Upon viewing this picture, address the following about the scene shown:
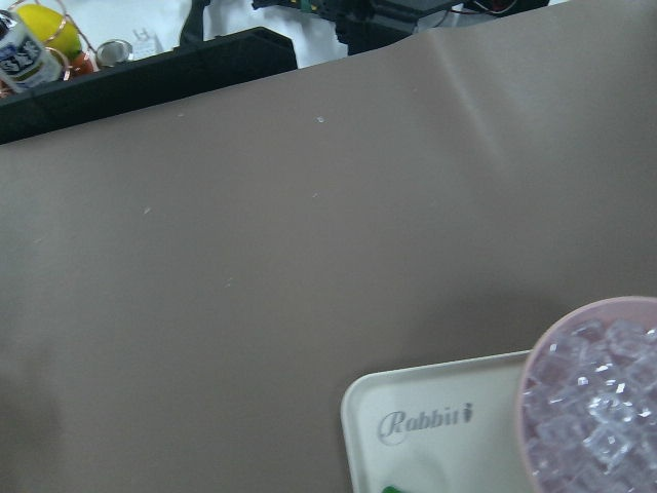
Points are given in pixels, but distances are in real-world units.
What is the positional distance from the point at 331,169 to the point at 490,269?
194 millimetres

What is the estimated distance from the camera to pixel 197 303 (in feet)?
1.555

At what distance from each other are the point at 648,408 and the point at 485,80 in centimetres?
36.7

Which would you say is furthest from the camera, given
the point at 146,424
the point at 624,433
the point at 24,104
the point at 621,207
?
the point at 24,104

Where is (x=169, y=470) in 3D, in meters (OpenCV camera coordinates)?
(-0.142, 0.197, 0.424)

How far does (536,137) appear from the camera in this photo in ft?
1.694

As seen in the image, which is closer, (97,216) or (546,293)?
(546,293)

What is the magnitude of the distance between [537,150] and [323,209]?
237 millimetres

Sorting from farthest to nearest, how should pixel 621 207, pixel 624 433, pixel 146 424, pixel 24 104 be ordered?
pixel 24 104, pixel 621 207, pixel 146 424, pixel 624 433

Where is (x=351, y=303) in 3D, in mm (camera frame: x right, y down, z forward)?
(22, 53, 467)

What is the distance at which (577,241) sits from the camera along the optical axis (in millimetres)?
476

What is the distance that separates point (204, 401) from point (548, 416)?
29.5cm

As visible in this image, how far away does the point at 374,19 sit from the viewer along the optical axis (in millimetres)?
570

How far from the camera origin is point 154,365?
456 mm

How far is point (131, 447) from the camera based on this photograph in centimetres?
43.3

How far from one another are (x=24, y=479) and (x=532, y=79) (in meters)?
0.655

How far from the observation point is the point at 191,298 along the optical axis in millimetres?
476

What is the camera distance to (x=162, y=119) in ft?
1.795

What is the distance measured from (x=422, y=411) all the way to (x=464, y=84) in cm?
35.8

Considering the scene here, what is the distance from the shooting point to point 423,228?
48.8cm

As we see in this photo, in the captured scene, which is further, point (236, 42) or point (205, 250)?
point (236, 42)

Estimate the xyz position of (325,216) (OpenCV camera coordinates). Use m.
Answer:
(-0.003, -0.035, 0.498)

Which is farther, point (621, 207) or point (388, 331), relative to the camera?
point (621, 207)
